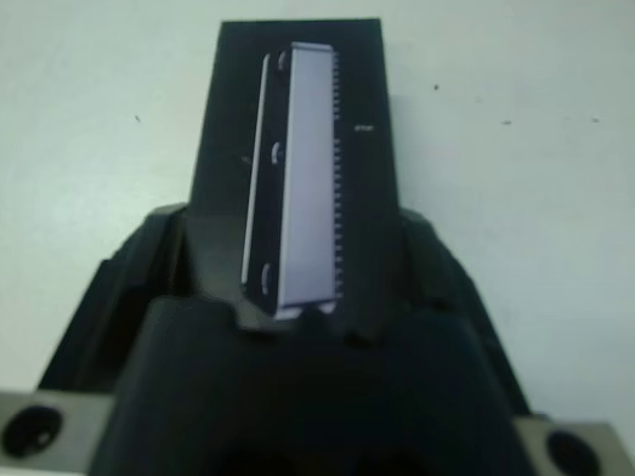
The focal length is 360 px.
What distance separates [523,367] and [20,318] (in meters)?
0.196

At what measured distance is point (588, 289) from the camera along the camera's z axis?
14.8cm

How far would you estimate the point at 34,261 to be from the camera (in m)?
0.138

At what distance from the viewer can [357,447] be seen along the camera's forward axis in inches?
1.72

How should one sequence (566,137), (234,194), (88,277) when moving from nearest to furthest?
(234,194), (88,277), (566,137)

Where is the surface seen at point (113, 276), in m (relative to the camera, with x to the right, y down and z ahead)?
(-0.045, 0.008, 0.075)

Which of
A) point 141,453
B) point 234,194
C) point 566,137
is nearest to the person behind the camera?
point 141,453

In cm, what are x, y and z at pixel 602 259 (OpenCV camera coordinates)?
(11.2, 0.8, 15.1)

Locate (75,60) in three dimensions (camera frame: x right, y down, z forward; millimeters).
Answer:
(-112, -83, 157)

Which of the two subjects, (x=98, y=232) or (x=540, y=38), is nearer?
(x=98, y=232)

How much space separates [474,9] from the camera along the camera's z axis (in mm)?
171

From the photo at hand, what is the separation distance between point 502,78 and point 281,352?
16.5 centimetres

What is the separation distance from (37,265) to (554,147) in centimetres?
22.1

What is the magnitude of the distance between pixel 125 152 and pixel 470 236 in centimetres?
14.8

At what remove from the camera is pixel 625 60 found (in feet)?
0.559

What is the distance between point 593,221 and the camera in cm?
15.4

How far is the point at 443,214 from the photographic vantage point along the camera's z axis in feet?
0.494

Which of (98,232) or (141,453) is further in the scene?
(98,232)

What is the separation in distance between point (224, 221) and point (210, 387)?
0.052 meters

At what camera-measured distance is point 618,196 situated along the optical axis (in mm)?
157

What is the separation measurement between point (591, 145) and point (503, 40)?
0.059 meters

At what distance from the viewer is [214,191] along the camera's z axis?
0.313 ft

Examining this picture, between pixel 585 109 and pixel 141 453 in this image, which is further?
pixel 585 109
